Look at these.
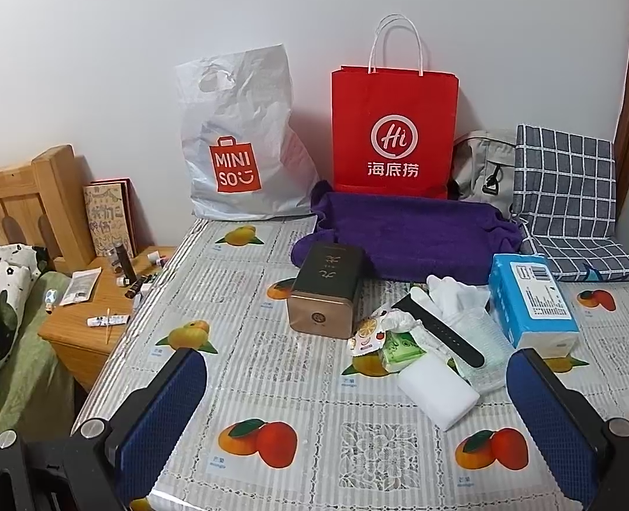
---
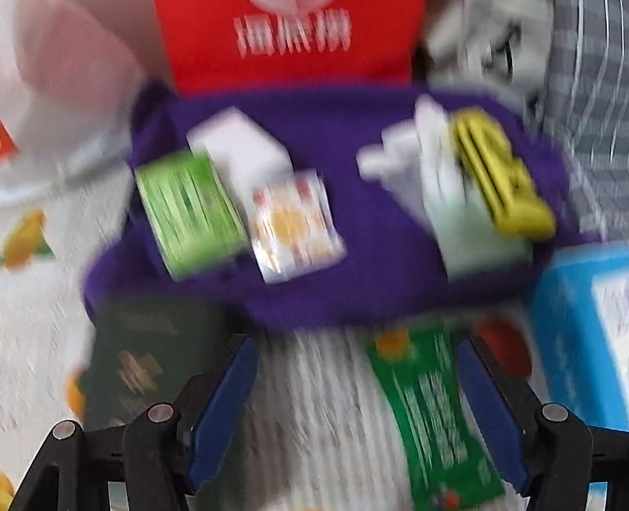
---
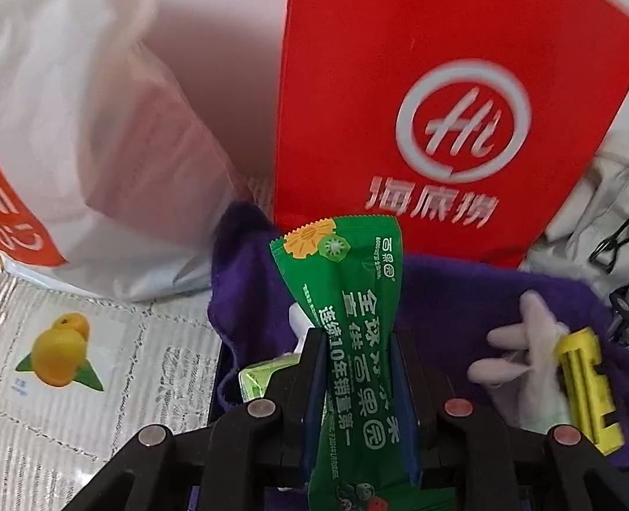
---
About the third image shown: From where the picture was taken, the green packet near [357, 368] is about 12 cm away.
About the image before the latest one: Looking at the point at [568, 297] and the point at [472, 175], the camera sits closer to the point at [568, 297].
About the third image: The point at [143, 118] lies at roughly 16 cm from the camera.
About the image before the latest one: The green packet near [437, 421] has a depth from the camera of 19 cm.
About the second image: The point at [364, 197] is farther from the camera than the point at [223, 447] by 19 cm.
